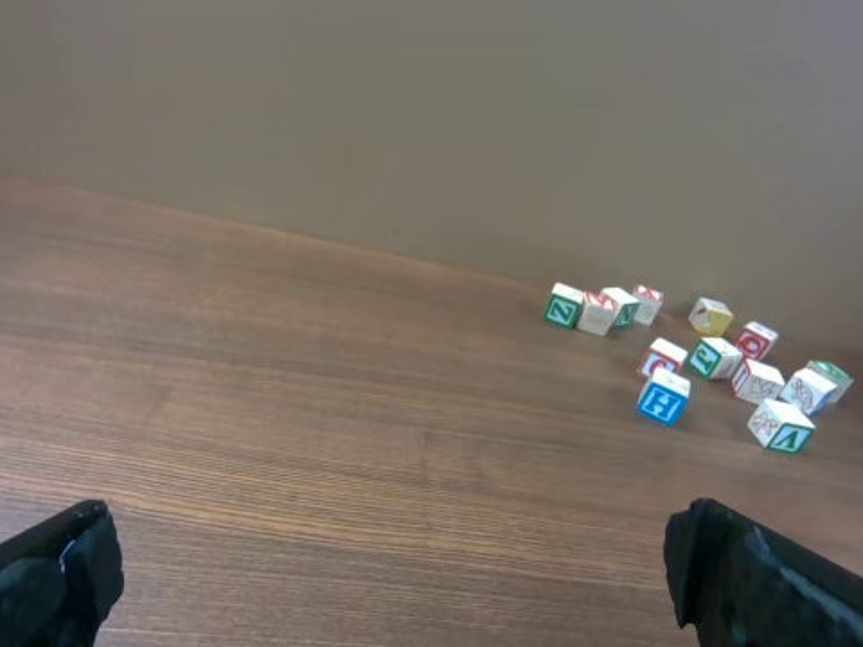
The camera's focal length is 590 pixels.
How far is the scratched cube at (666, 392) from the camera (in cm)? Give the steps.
Actual size ≈ 3.7 cm
Endpoints: (654, 417), (675, 375)
Size in pixels = √((675 - 654)² + (417 - 375)²) = 47 px
Distance from the camera = focal length × actual size / size in pixels = 590 × 3.7 / 47 = 46.4 cm
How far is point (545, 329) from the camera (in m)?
0.56
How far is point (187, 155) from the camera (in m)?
0.57
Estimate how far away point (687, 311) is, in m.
0.68
